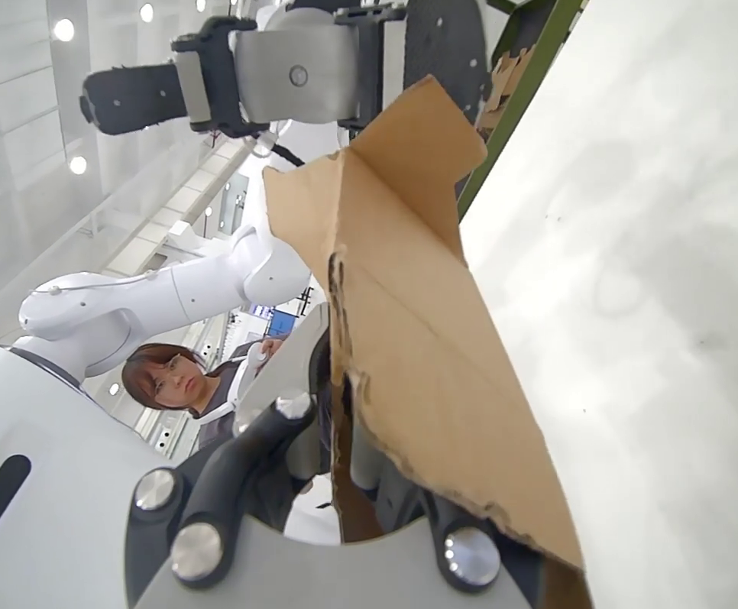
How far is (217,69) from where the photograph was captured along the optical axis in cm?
14.8

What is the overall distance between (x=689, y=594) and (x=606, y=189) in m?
0.30

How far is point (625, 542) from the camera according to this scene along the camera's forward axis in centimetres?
23.3

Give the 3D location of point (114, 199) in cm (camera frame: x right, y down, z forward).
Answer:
(-378.3, -154.9, 506.8)

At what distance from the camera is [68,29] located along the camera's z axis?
3.62 meters

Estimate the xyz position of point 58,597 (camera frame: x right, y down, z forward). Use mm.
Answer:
(-264, 251, 271)

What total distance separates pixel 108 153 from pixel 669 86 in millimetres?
6231

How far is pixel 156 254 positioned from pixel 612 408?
6.45 meters

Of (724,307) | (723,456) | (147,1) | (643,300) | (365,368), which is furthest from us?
(147,1)

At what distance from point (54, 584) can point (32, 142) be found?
17.826 ft

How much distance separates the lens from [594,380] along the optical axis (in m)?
0.29

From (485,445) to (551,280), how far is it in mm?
346

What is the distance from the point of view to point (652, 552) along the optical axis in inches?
8.44

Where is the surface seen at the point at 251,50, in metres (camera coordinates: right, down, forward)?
(-0.052, -0.111, 0.152)

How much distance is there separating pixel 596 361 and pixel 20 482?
1.636ft

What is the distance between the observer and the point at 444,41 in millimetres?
117

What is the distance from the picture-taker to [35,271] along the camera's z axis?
4089 millimetres

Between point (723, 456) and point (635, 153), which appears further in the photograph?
point (635, 153)

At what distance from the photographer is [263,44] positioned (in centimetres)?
15.2

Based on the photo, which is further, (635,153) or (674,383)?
(635,153)

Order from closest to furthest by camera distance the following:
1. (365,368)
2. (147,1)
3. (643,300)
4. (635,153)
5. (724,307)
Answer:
(365,368) < (724,307) < (643,300) < (635,153) < (147,1)

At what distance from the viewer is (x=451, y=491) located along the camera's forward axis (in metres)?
0.06

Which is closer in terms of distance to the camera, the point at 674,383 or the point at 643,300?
the point at 674,383
